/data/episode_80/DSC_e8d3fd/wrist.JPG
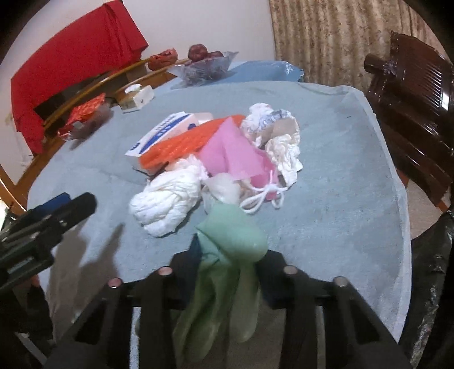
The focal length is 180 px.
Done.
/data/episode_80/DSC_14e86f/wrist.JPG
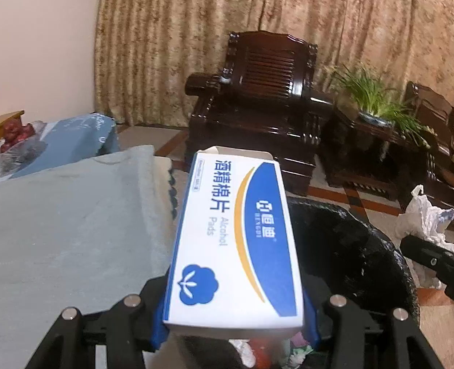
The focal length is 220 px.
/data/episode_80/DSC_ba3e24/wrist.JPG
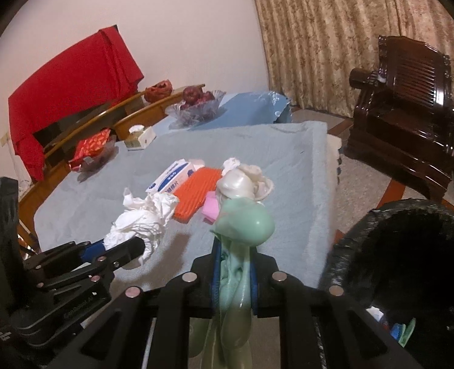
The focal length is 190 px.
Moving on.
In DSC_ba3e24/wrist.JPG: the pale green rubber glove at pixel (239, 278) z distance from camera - 8.9 cm
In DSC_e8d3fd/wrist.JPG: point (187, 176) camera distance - 13.9 cm
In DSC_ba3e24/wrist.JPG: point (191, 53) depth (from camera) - 162.8 cm
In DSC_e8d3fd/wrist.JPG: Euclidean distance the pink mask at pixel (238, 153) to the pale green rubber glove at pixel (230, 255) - 8.3 cm
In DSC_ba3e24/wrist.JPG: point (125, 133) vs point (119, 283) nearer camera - point (119, 283)
